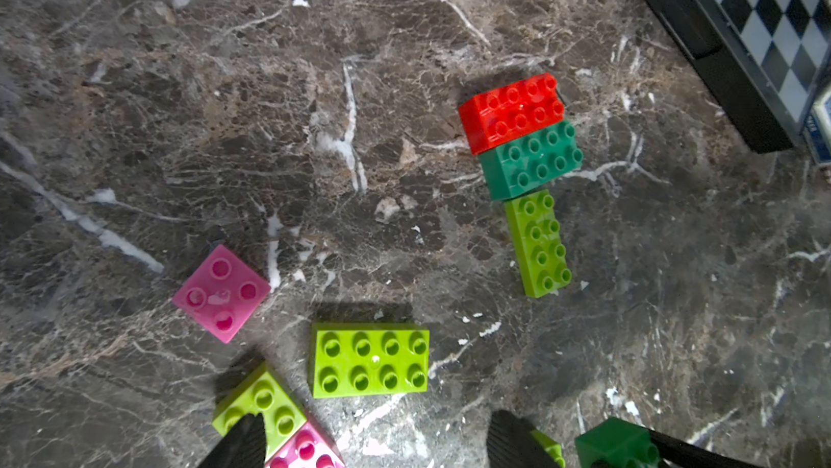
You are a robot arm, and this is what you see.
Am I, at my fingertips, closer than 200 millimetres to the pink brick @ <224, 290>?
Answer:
yes
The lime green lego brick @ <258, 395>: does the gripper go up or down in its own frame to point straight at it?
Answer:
down
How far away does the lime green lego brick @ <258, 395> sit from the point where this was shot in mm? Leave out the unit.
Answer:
163
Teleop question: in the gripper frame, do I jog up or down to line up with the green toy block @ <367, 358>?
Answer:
down
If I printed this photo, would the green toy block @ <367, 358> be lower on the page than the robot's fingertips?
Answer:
no
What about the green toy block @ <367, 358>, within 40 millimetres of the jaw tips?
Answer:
no
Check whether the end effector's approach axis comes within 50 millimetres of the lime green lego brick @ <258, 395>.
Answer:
no
